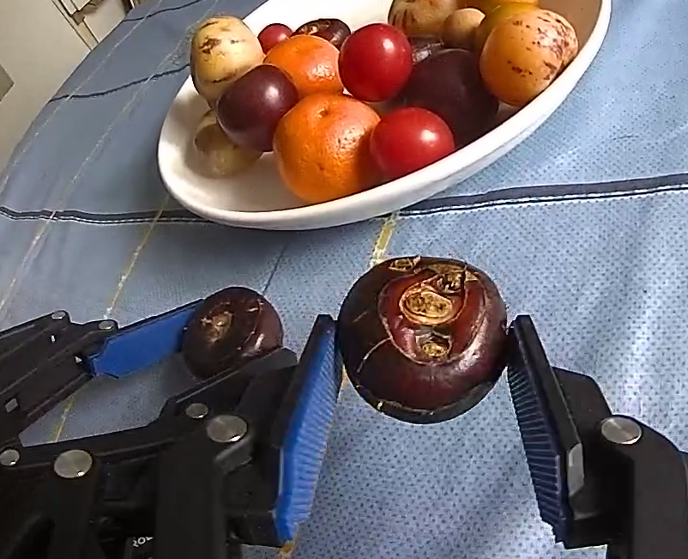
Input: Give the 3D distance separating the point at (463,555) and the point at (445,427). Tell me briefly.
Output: 4.3 centimeters
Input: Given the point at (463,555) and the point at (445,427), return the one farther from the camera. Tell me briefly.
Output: My answer is the point at (445,427).
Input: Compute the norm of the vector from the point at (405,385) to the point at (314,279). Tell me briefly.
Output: Close to 11.9 centimeters.
